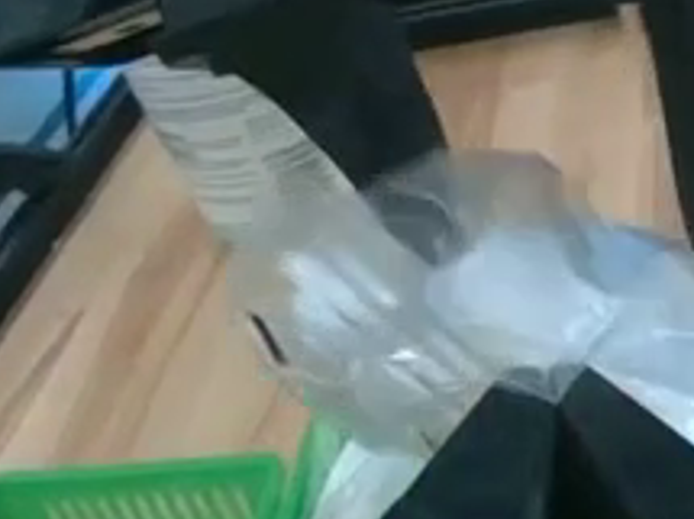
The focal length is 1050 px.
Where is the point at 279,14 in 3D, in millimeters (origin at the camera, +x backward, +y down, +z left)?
(-175, -41, 11)

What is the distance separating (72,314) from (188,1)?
37.3cm

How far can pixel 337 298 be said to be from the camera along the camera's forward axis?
0.132 meters

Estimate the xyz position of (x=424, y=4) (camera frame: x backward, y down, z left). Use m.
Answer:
(-0.625, -0.154, -0.048)

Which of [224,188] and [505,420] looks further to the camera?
[224,188]

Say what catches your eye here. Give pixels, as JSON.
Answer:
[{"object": "packet", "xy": [508, 372]}]

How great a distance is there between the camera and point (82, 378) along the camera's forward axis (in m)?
0.487

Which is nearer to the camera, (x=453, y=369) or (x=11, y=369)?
(x=453, y=369)

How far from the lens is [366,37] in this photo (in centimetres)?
18.9

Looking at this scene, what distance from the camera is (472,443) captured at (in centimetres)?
8.5

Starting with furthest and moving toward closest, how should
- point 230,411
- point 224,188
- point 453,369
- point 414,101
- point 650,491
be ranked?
point 224,188, point 230,411, point 414,101, point 453,369, point 650,491

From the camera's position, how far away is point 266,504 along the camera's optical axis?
30.8cm

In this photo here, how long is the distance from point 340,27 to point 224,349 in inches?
11.87

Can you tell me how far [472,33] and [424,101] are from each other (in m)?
0.407

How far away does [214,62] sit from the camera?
0.180 m

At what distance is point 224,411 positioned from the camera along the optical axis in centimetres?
43.5

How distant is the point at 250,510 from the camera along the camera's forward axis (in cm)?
33.5

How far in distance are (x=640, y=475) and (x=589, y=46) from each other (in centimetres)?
50.0
